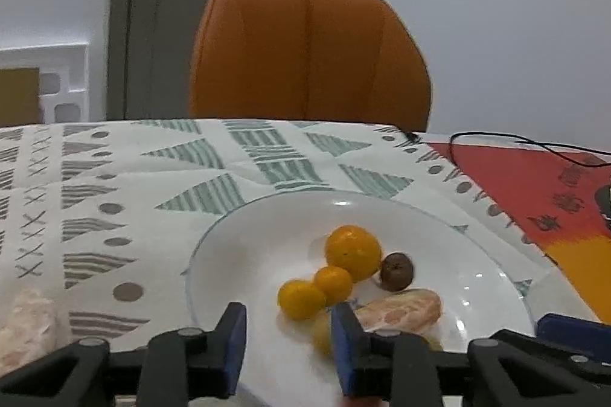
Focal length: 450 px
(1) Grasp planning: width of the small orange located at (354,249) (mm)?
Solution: The small orange located at (354,249) measures 39 mm across.
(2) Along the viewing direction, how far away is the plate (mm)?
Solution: The depth of the plate is 293 mm.
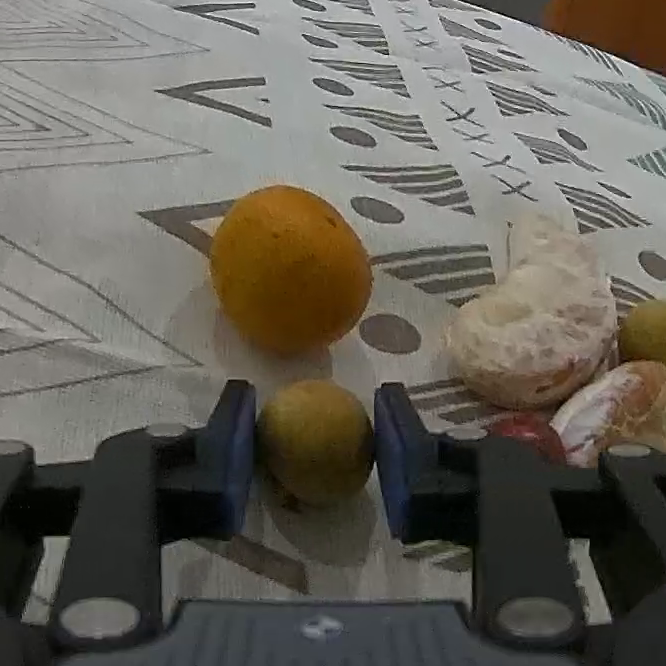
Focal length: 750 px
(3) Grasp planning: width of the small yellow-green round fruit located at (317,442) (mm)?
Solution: The small yellow-green round fruit located at (317,442) measures 21 mm across.
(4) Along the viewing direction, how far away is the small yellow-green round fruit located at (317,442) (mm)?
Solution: The depth of the small yellow-green round fruit located at (317,442) is 132 mm.
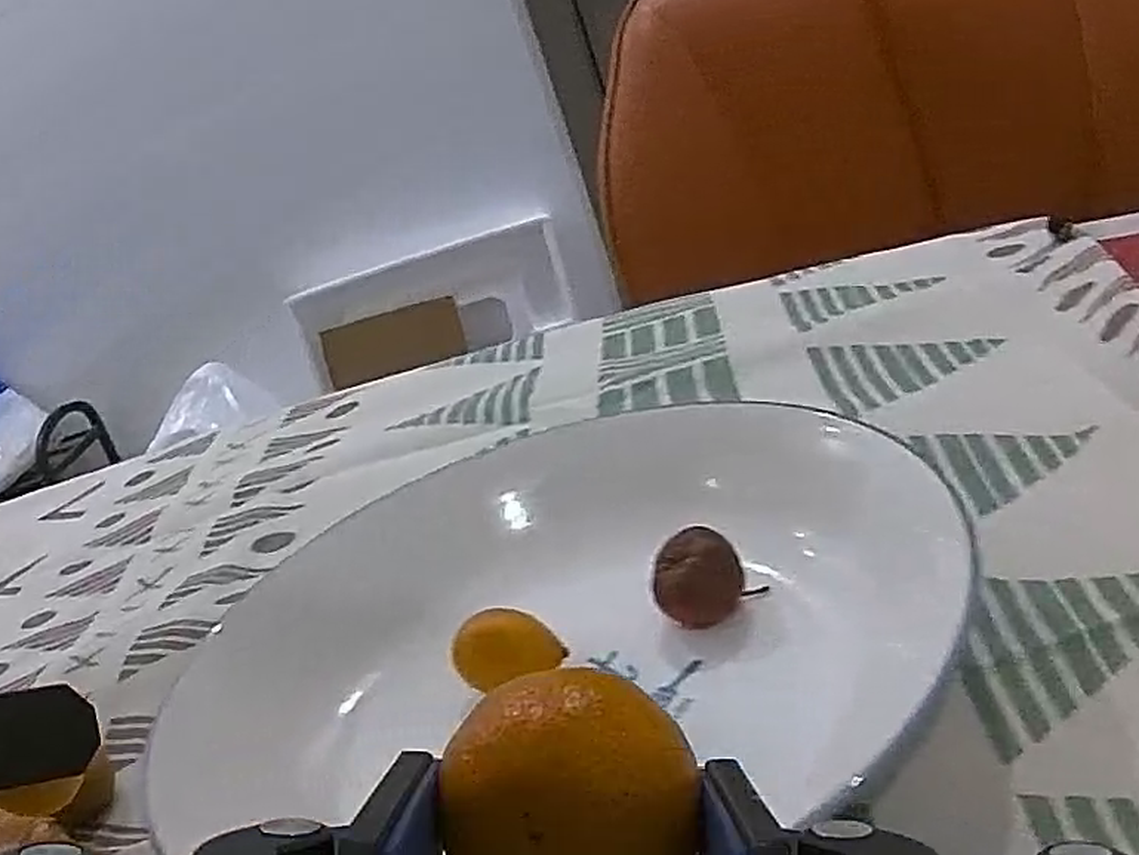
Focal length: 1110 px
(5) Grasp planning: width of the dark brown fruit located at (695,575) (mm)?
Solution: The dark brown fruit located at (695,575) measures 25 mm across.
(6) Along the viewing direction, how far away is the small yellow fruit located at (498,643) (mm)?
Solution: The depth of the small yellow fruit located at (498,643) is 286 mm.
